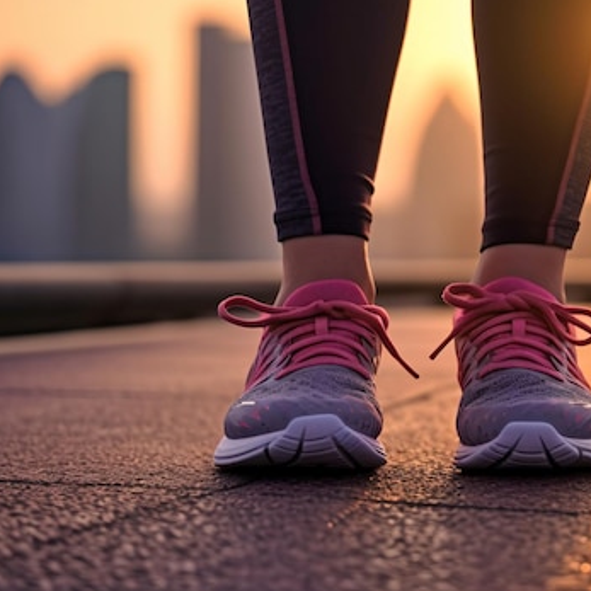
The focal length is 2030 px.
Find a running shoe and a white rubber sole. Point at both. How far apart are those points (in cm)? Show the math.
Running shoe: pixel (309, 382), depth ≈ 127.7 cm
White rubber sole: pixel (304, 447), depth ≈ 121.7 cm
Gap in the image plane ≈ 3.5 cm
Depth gap = 127.7 − 121.7 = 6.0 cm
Distance = √(gap in the image plane² + depth gap²) = √(3.5² + 6.0²) = 6.9 cm
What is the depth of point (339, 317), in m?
1.316
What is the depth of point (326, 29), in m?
1.328
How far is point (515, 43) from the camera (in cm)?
136.7
